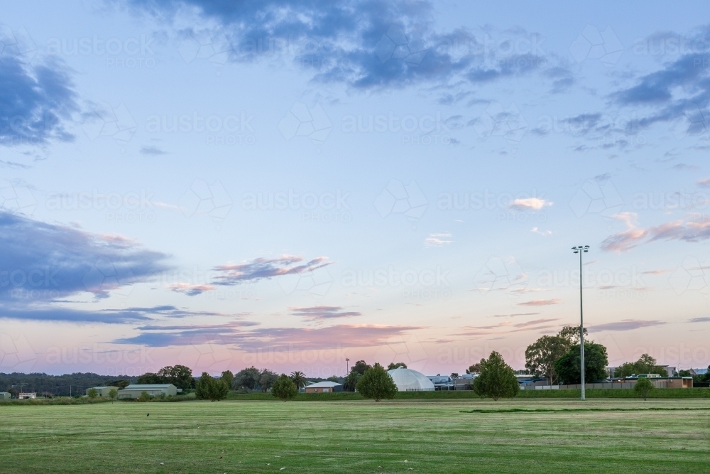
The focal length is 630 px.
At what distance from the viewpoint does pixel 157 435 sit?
2675cm

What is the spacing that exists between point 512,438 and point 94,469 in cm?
1377

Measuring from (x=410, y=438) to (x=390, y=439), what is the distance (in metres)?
0.77

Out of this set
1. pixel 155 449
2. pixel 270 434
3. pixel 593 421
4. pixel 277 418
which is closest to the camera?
pixel 155 449

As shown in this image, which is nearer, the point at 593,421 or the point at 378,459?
the point at 378,459

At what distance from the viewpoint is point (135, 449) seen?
818 inches

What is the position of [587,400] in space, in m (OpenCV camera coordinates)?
(28.76, 20.20, 77.38)

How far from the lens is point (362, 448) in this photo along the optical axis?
19.6 metres

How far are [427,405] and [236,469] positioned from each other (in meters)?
59.7

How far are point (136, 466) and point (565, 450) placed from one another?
1181cm

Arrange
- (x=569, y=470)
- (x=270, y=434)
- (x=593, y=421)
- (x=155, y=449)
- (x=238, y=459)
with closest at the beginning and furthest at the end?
(x=569, y=470) → (x=238, y=459) → (x=155, y=449) → (x=270, y=434) → (x=593, y=421)

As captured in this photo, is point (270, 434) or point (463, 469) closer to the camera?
point (463, 469)

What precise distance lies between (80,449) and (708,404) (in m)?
57.1

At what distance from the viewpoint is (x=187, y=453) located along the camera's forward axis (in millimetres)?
19016

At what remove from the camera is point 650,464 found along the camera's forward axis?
49.4ft

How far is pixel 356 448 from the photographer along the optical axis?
19.6 meters

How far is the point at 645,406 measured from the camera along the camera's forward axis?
56531 mm

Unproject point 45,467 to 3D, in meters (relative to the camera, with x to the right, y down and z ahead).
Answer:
(-8.12, 6.03, 16.39)

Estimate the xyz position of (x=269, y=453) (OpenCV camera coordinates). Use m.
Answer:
(-2.55, 6.43, 18.64)

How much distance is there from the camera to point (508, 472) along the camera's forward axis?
13.9 meters

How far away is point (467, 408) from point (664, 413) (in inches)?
783

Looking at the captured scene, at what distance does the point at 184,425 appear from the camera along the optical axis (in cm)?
3528

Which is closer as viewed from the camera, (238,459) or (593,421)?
(238,459)
